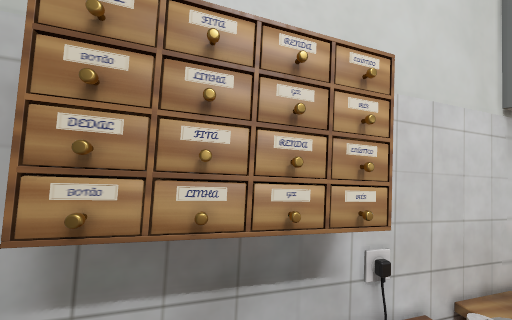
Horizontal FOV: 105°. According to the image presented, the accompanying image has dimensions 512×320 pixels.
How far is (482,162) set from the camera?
2.278 ft

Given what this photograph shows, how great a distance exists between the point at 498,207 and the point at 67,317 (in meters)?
1.26

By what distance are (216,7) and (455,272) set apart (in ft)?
3.21

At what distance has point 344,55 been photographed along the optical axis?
36.4cm

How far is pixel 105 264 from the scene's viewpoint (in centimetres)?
37.1

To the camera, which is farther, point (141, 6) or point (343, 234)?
point (343, 234)

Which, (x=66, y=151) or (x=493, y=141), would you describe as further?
(x=493, y=141)

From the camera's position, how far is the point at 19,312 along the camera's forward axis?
13.15 inches

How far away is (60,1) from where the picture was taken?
244 mm

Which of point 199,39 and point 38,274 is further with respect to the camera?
point 38,274

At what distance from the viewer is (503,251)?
2.340ft

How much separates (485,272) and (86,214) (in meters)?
1.13

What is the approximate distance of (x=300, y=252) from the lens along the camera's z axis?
48.5 centimetres

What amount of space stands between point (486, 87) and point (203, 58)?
3.344 ft

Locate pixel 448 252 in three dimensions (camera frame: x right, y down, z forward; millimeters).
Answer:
(613, 295, 632)

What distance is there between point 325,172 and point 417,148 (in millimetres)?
456

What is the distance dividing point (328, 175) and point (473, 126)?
0.73 metres

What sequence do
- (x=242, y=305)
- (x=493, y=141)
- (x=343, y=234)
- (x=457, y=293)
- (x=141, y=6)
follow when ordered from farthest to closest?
(x=493, y=141)
(x=457, y=293)
(x=343, y=234)
(x=242, y=305)
(x=141, y=6)

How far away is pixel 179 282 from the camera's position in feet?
1.33

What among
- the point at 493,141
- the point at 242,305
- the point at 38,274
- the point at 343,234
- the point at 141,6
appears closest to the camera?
the point at 141,6

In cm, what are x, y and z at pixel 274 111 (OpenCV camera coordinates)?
(3.0, -7.8, 32.1)

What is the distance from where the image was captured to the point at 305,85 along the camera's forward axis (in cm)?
34.0

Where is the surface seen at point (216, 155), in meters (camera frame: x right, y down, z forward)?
(-0.058, -0.007, 0.293)
